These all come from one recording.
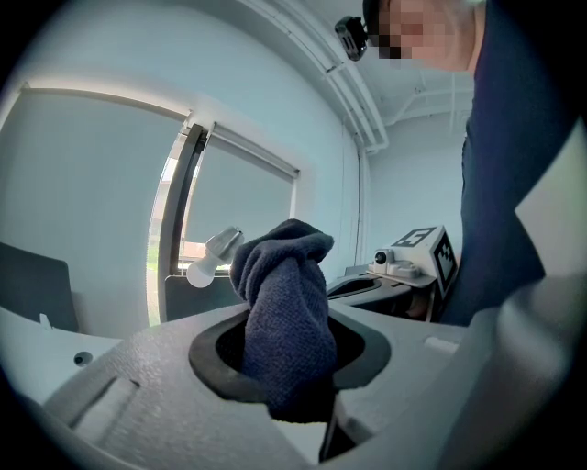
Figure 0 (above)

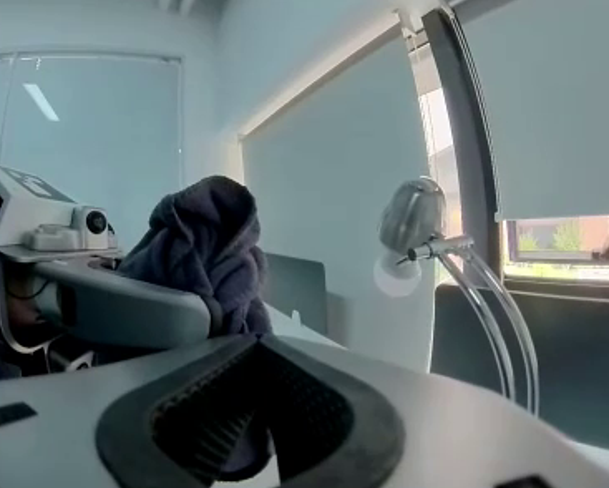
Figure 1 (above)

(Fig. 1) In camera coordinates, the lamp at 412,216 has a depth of 19.9 centimetres.
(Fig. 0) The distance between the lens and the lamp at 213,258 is 20.6 centimetres.
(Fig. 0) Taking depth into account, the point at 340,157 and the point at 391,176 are 101.8 centimetres apart.
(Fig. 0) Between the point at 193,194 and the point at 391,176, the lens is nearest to the point at 193,194.
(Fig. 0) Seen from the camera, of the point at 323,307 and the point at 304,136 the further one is the point at 304,136.
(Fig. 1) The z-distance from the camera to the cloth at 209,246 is 11.8 centimetres.
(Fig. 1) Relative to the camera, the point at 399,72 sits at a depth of 65.3 centimetres.
